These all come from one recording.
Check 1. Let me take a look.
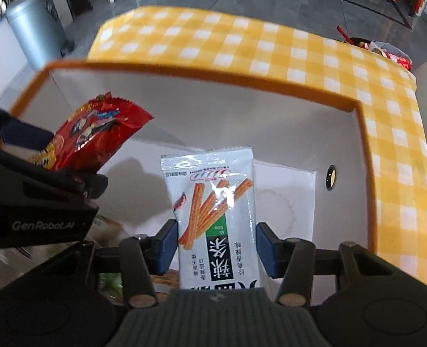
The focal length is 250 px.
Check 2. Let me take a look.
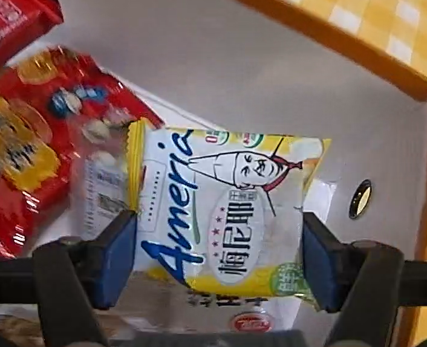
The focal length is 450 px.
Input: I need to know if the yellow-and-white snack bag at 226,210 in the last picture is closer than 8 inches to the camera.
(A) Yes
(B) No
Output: A
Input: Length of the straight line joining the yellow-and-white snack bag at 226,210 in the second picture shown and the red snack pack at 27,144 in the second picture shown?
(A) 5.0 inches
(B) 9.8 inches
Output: A
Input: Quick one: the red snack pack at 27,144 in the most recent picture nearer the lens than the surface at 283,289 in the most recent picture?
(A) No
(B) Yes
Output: A
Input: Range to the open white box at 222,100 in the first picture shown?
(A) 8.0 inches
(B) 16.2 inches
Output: A
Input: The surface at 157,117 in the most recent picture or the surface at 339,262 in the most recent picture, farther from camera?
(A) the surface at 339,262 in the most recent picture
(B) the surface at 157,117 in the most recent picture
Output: B
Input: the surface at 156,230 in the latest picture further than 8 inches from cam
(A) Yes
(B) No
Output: B
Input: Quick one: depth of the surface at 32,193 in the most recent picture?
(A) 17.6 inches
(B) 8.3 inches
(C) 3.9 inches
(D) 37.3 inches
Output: B
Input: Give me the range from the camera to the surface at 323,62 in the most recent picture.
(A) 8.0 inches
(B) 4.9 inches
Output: A
